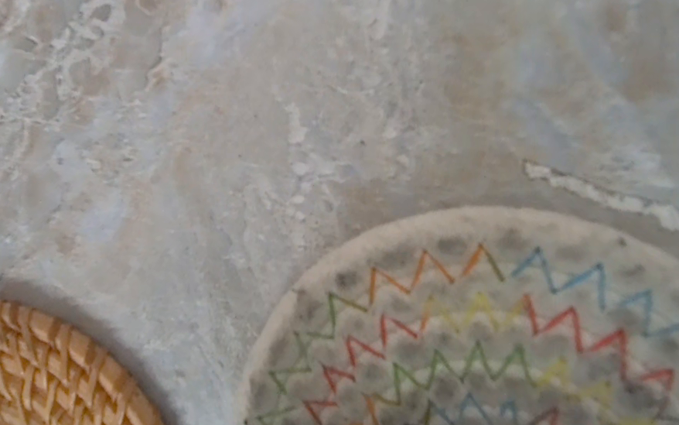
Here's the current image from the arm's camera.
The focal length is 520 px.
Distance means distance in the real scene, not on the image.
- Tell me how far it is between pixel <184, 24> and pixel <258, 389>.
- approximately 0.072 m
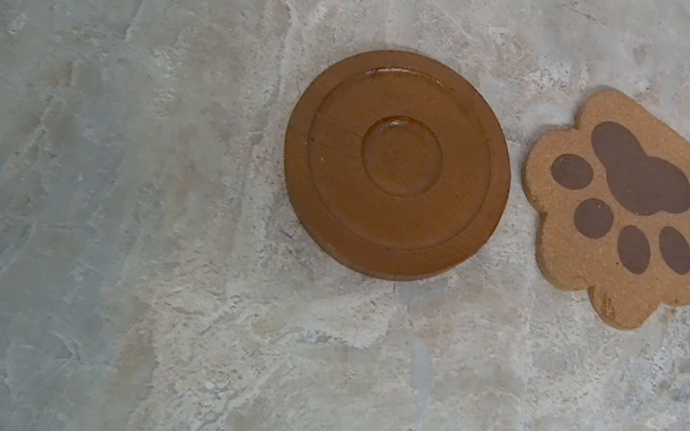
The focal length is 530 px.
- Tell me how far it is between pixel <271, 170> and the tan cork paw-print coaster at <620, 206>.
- approximately 0.180 m
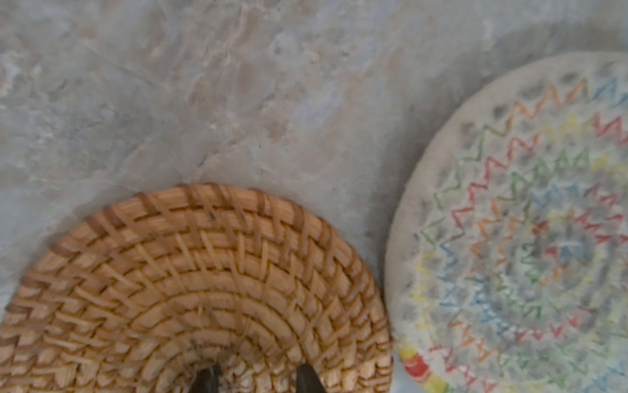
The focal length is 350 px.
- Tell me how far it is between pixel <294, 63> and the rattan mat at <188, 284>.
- approximately 0.058 m
